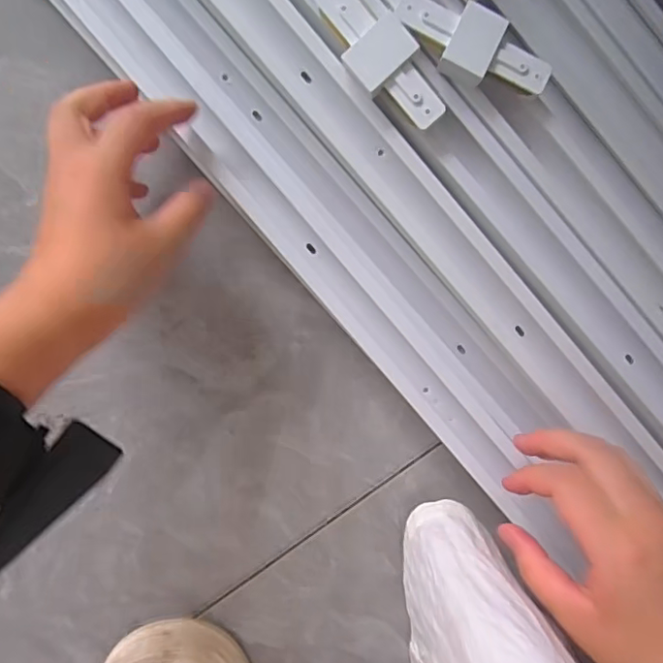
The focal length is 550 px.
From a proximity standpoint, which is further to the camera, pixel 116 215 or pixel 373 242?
pixel 373 242

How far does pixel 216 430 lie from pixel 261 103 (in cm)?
21.3

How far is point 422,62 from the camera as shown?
1.016 feet

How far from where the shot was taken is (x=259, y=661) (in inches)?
14.69

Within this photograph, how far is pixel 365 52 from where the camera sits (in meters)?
0.298

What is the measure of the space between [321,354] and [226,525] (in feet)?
0.429

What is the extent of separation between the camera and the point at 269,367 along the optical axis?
36.5 centimetres

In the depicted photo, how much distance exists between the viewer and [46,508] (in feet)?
0.804

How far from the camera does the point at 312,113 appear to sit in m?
0.357

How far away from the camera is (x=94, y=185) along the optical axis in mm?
264

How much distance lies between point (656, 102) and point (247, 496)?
36.0cm

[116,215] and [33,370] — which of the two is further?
[116,215]

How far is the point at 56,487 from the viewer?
24.7 cm

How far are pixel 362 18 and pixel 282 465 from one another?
0.270 m

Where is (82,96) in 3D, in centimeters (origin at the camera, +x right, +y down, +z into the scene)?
(-13.2, -12.5, 30.0)

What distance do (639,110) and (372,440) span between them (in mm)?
268

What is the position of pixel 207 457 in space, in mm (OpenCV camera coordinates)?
(-81, 83, 367)

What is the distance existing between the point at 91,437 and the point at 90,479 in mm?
19

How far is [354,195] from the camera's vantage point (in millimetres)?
354

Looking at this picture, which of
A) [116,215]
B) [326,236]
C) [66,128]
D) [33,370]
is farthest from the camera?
[326,236]

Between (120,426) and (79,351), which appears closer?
(79,351)

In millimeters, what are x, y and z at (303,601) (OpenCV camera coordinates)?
(-19, 184, 375)

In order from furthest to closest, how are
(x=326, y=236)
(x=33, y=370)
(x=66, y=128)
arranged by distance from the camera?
(x=326, y=236) > (x=66, y=128) > (x=33, y=370)
